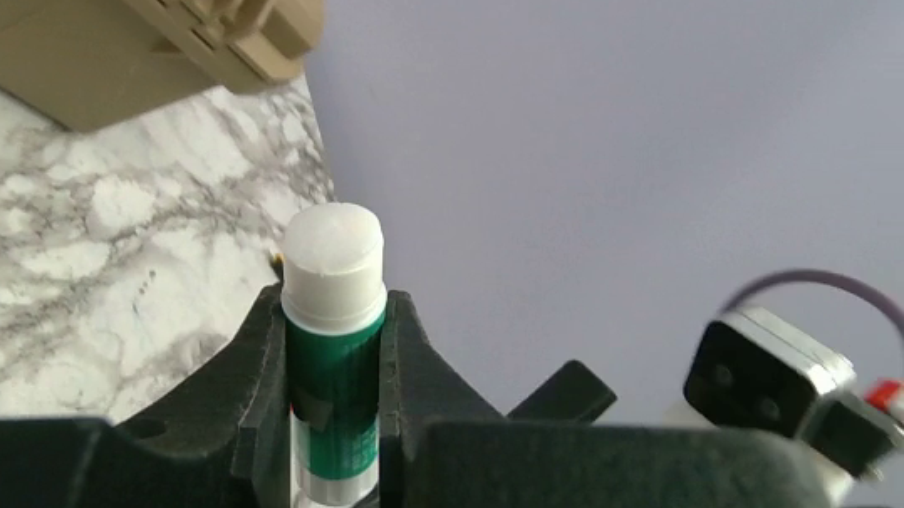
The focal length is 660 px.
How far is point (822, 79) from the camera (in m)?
0.677
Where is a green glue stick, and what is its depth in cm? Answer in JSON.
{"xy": [331, 247], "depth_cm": 11.2}
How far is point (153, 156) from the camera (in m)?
0.569
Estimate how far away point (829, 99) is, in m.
0.675
